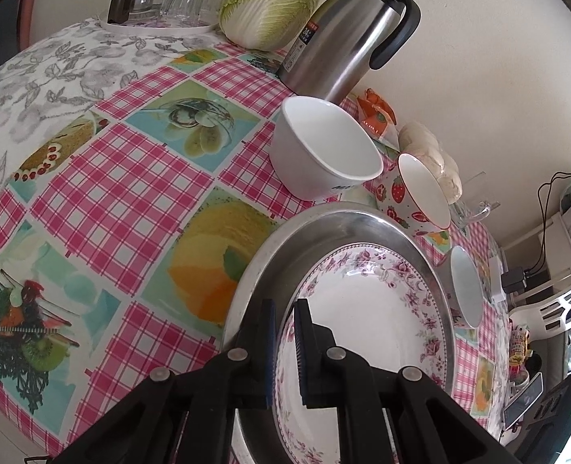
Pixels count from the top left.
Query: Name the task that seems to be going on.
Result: handling a plate in a metal basin
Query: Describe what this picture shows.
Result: A dark gripper reaches over a patterned plate in a round metal basin, on a table with a fruit-print checked cloth, white bowls, a steel jug and a pale green cabbage.
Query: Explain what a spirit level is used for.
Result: A spirit level is used to check whether a surface is perfectly horizontal or vertical.
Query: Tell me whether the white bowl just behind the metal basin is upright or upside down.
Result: The white bowl is upright.
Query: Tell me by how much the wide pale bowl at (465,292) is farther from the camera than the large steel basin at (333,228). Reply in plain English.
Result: Relative to the large steel basin at (333,228), the wide pale bowl at (465,292) is further back by 12.3 centimeters.
